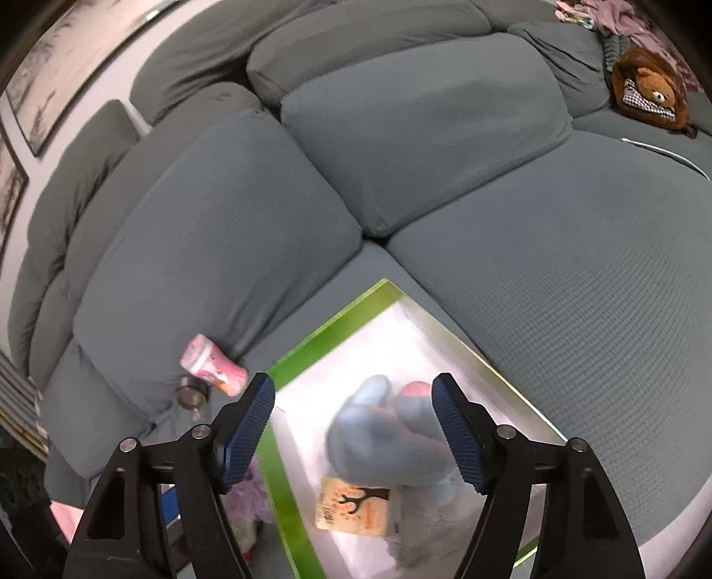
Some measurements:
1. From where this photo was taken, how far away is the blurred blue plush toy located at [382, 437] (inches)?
Its depth is about 6.5 inches.
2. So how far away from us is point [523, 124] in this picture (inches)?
16.0 inches or so.
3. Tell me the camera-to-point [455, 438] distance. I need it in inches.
Roughly 3.4 inches.
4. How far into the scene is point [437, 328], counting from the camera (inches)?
That's 9.0 inches.
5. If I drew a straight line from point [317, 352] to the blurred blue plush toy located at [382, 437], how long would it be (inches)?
~5.9 inches
